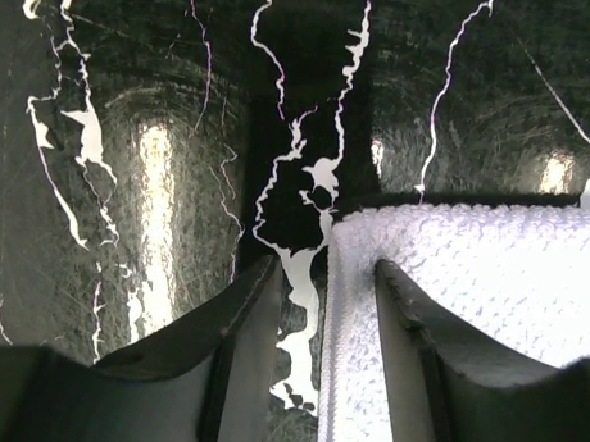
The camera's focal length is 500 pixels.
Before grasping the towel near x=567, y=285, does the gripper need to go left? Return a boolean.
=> False
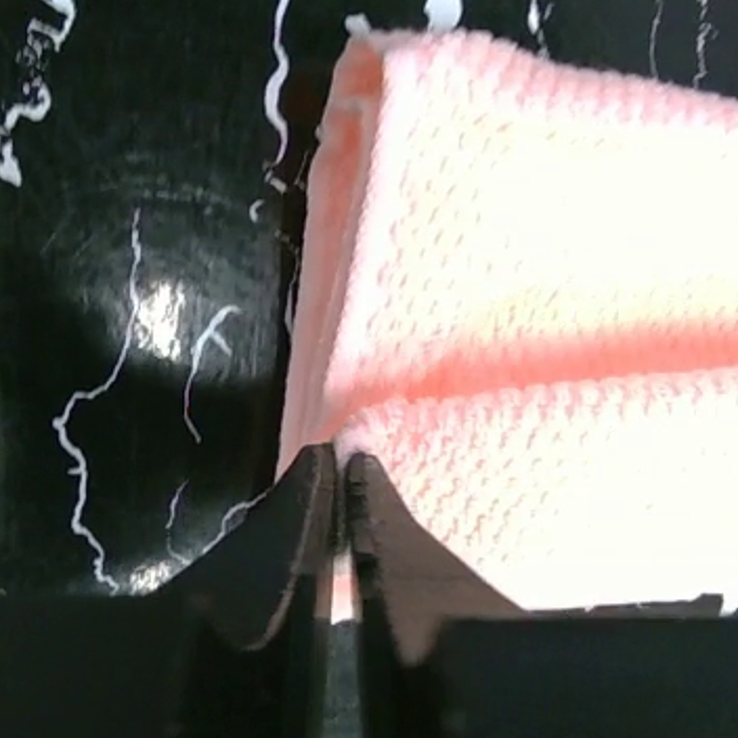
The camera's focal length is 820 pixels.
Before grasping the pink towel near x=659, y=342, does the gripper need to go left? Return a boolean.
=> False
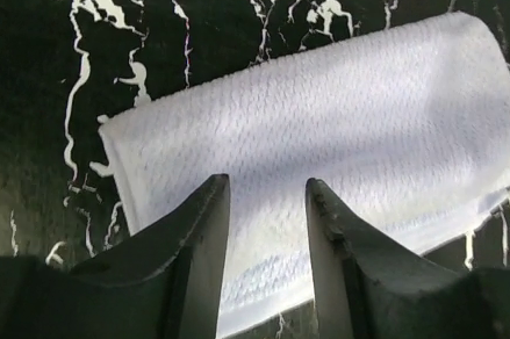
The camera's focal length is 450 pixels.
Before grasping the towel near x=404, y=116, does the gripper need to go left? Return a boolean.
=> False
